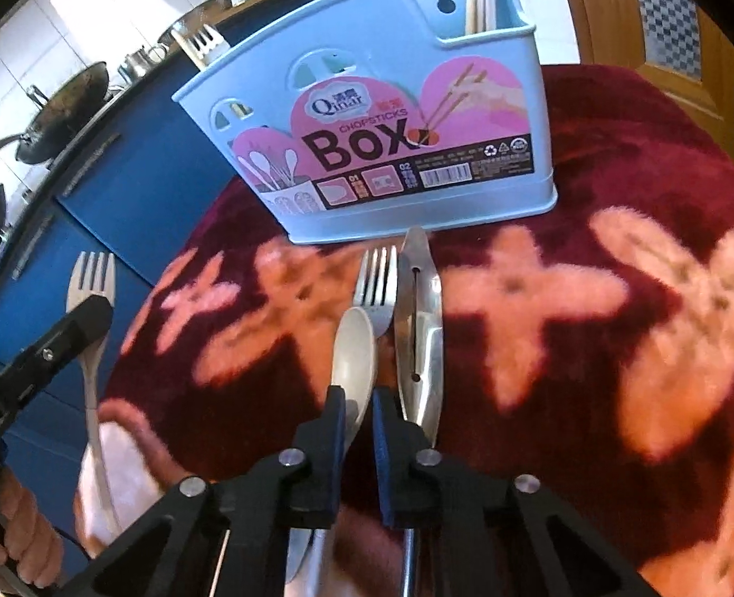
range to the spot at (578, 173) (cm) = 16.8
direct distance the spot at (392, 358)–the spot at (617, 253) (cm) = 12.8
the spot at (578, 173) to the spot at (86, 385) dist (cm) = 30.0
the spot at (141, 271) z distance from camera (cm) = 54.4
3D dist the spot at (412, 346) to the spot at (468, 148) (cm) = 9.9
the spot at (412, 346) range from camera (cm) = 13.9
